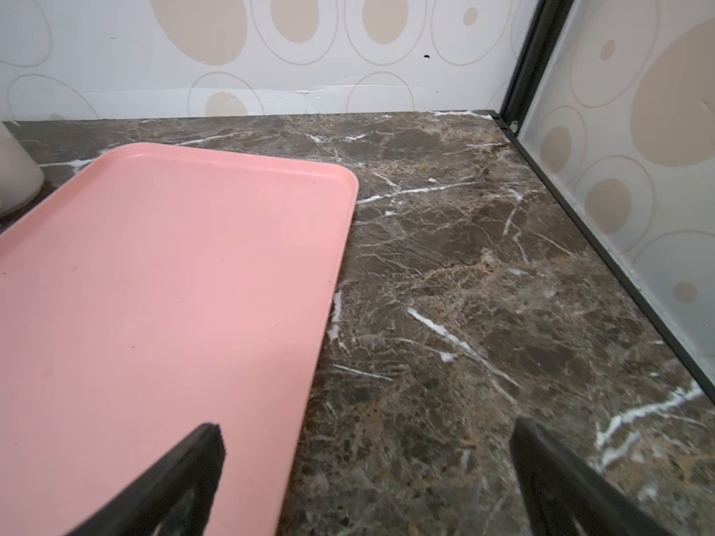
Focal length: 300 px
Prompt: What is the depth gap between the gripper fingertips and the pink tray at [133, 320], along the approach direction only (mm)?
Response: 109 millimetres.

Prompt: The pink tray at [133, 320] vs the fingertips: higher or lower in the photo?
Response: Higher.

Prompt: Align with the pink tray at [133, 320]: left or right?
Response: Left.

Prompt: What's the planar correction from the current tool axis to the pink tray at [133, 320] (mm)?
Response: 159 millimetres to the left, 37 millimetres down.

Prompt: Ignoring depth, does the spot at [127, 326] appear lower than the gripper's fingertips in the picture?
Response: No.

